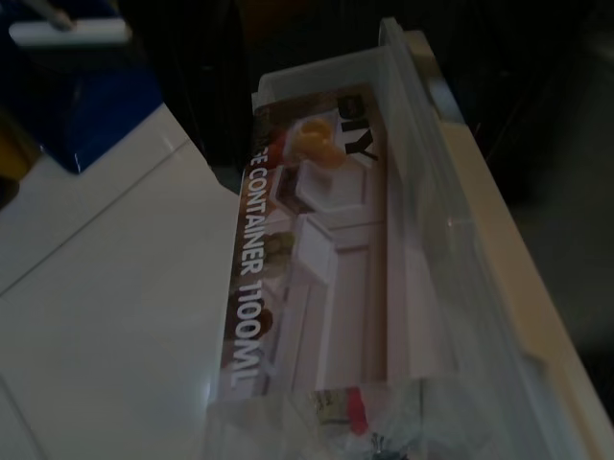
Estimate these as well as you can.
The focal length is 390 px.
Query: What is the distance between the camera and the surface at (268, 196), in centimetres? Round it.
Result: 9cm or so.
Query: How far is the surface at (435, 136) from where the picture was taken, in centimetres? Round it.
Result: Around 8cm.
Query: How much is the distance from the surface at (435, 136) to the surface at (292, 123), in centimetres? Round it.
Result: Around 4cm.
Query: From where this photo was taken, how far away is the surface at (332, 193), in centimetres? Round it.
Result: Approximately 9cm.
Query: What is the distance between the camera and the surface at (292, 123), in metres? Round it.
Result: 0.10m or so.
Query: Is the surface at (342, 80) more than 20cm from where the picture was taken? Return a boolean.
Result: false
